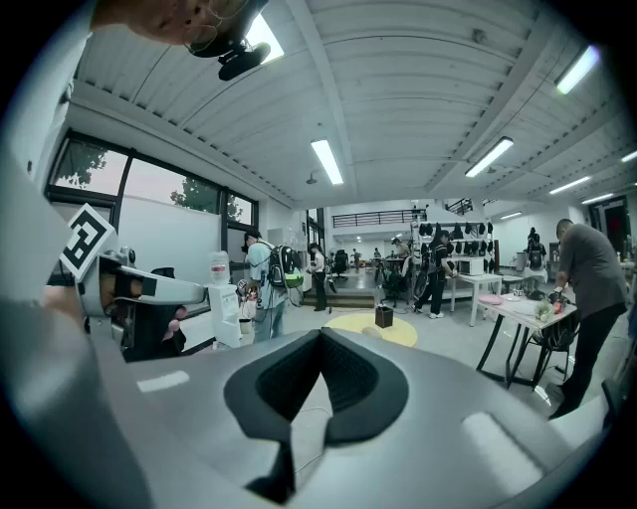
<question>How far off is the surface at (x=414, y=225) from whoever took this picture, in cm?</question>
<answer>329.4</answer>
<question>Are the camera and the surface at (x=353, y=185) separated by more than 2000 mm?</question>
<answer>Yes.</answer>
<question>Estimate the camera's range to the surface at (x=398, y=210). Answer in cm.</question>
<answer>509.9</answer>
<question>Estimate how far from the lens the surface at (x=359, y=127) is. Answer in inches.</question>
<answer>63.6</answer>
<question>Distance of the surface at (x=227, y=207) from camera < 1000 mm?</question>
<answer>No.</answer>
